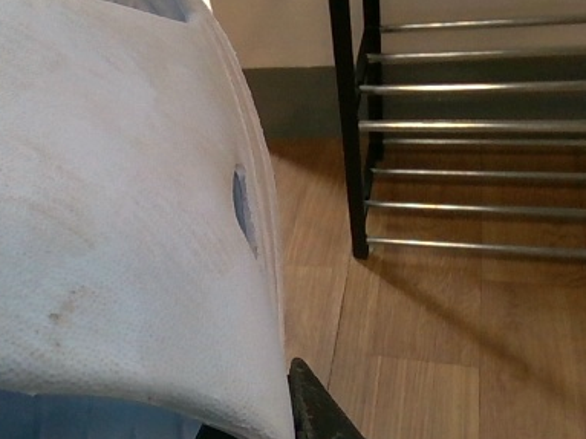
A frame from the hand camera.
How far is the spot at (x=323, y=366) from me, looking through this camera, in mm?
~641mm.

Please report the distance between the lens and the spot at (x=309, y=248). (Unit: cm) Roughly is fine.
~76cm.

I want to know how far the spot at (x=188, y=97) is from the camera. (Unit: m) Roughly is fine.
~0.09m.

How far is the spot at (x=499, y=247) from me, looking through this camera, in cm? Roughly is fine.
~70cm.

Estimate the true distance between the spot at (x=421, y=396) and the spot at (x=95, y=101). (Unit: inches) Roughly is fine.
~23in.

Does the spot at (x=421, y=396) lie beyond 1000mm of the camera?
No.

